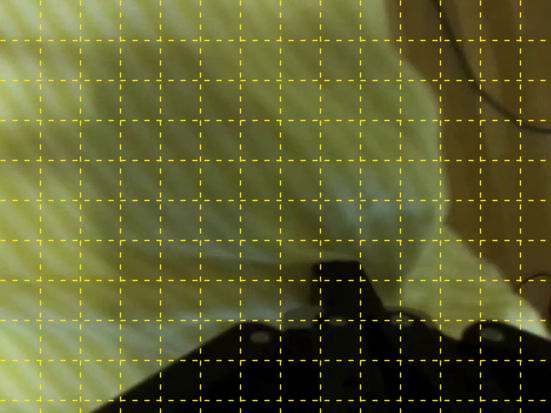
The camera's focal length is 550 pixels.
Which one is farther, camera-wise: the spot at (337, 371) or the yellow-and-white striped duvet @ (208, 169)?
the yellow-and-white striped duvet @ (208, 169)
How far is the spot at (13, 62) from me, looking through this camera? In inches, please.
~6.1 inches
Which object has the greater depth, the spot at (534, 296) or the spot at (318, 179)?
the spot at (534, 296)
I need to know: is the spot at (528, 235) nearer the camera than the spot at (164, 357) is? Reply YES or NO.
NO
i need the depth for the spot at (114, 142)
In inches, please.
~6.4 inches
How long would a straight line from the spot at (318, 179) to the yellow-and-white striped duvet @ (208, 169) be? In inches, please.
~1.3 inches
